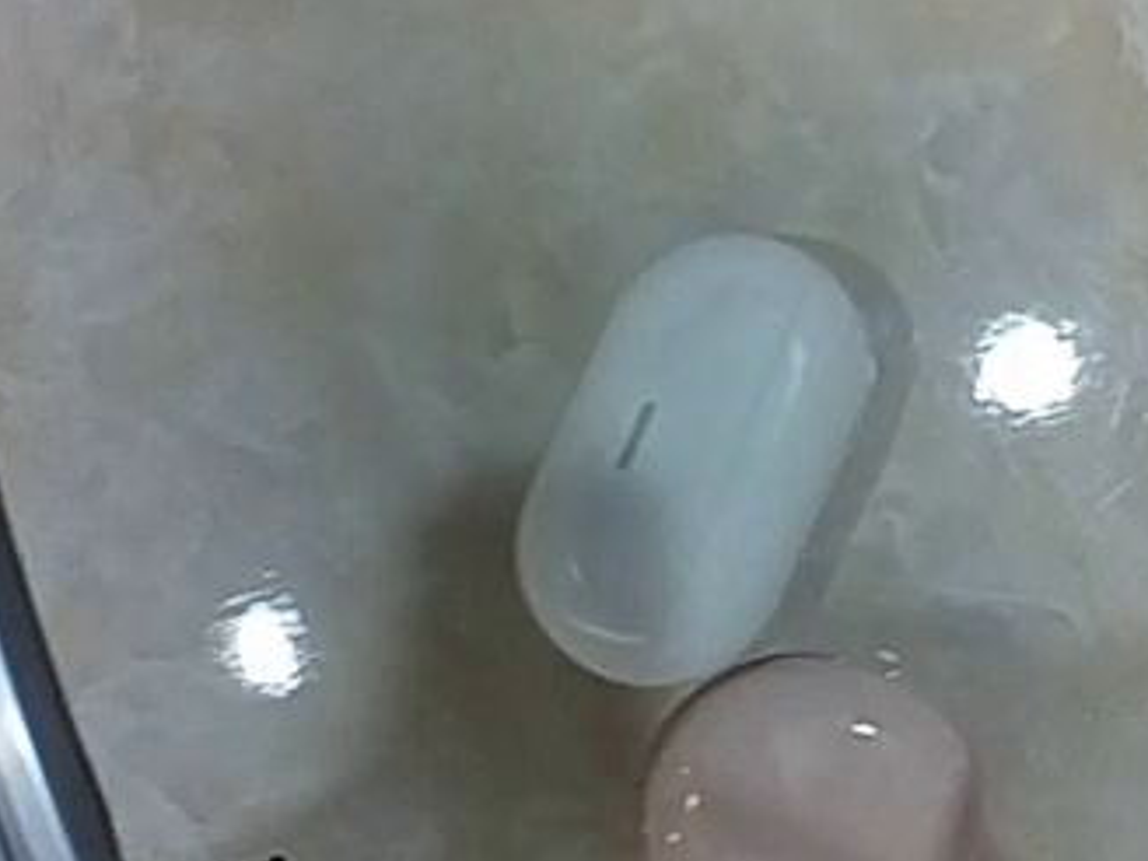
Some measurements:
Q1. Along whichever side is longest, how long is the glossy white pebble charging case near 701,442?
A1. ~6.5 centimeters.

Q2. Width across the glossy white pebble charging case near 701,442, please.
A2. ~3.7 centimeters.

Q3. How much distance separates the camera from the glossy white pebble charging case near 701,442?
A3. ~16.0 centimeters.

